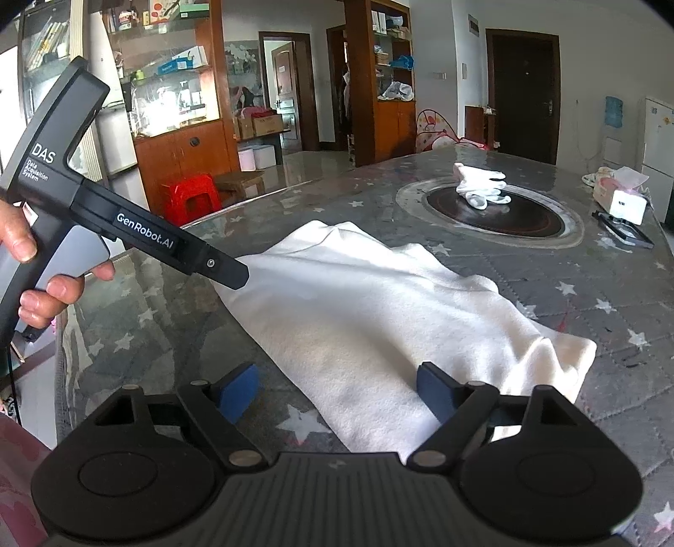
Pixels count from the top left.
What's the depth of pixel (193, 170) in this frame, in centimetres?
Close to 187.1 cm.
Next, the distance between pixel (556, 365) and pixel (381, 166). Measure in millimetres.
approx 624 mm
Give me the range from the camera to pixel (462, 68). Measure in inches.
It's about 110.9 in away.
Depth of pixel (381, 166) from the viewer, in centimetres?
The camera is 67.6 cm from pixel (381, 166).
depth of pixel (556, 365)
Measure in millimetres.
Estimated at 147 mm.
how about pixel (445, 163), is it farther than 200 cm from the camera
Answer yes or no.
No
